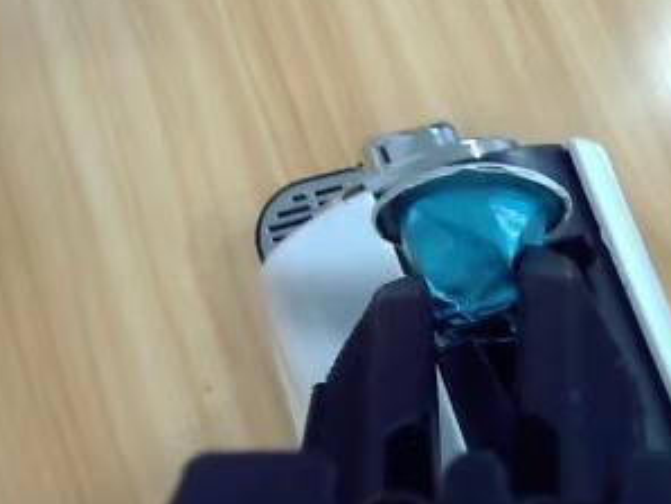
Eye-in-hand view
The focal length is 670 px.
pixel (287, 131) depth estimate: 0.384 m.
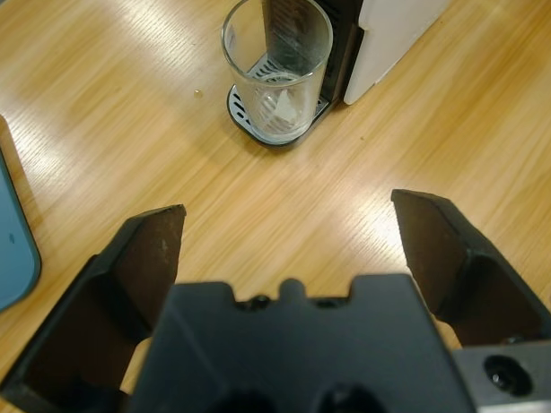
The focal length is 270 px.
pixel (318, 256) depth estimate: 0.255 m.
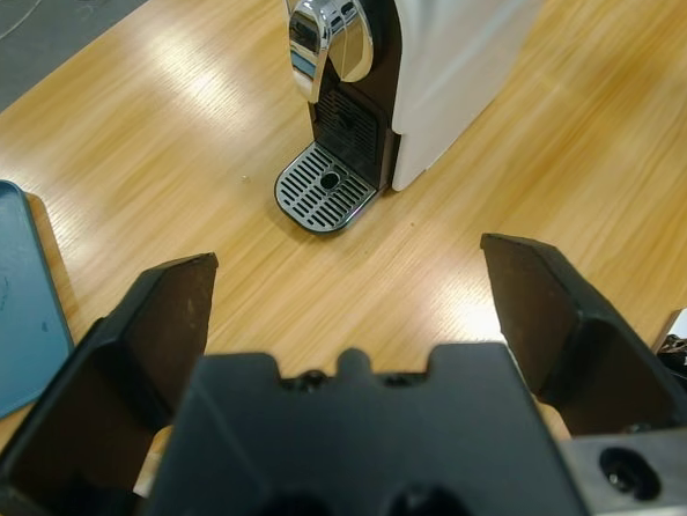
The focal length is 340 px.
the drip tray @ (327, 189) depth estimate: 0.334 m.
